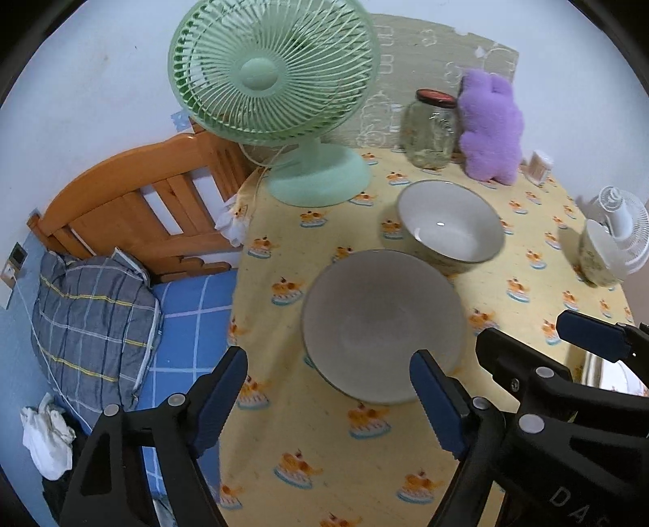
How much extra distance from the camera does the point at (127, 262) have compared with the point at (506, 197)?
A) 9.9 in
B) 20.9 in

A) 9.9 in

What's the camera's distance to the point at (273, 413)?
A) 26.0 in
B) 46.4 in
C) 8.1 in
D) 14.5 in

C) 8.1 in

How far back from the lens is the point at (178, 355)?
A) 12.7 in
B) 21.3 in

B) 21.3 in

